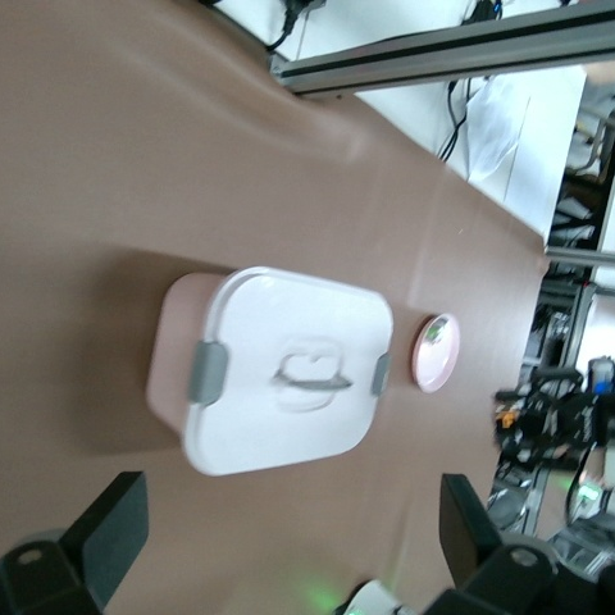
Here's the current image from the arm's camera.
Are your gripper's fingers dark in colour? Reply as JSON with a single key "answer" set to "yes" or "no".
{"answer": "yes"}

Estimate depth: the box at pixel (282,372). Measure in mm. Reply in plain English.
Estimated at 588mm.

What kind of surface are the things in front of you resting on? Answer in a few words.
A smooth brown tabletop or covering

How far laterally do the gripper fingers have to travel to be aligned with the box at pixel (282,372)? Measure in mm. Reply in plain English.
It's 40mm left.

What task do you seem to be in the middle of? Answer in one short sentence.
I seem to be reaching toward a lidded container, perhaps to open or move it.

